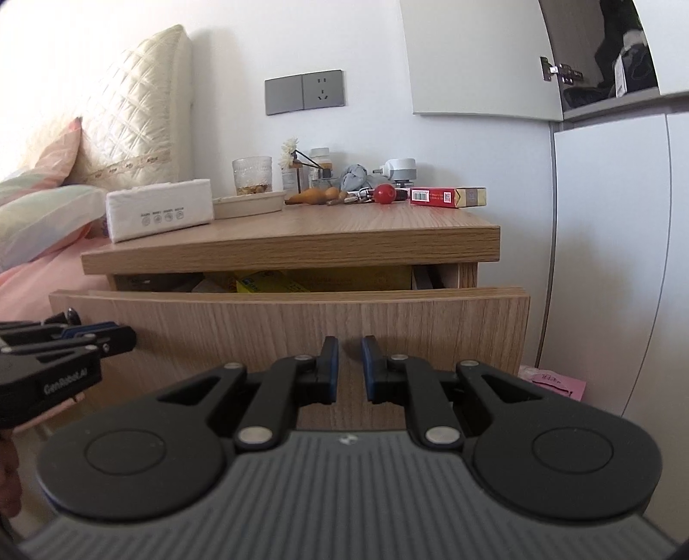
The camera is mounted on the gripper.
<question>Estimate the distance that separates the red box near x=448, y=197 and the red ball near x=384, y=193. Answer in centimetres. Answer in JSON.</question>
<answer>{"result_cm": 11.9}</answer>
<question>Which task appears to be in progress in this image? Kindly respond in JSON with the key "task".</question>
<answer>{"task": "opening or closing the drawer of a wooden nightstand"}</answer>
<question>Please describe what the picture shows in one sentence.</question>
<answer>The picture shows black grippers in front of a wooden nightstand with a partly open drawer and various small items on top, situated between a bed with pillows and a white cabinet whose upper door is open.</answer>
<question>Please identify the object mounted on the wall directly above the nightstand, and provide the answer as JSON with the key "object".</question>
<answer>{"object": "electrical wall socket panel"}</answer>
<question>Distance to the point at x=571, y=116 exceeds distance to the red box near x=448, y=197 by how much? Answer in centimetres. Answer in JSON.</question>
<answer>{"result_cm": 17.0}</answer>
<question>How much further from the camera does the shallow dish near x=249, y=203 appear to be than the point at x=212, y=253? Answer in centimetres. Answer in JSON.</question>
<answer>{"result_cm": 19.7}</answer>
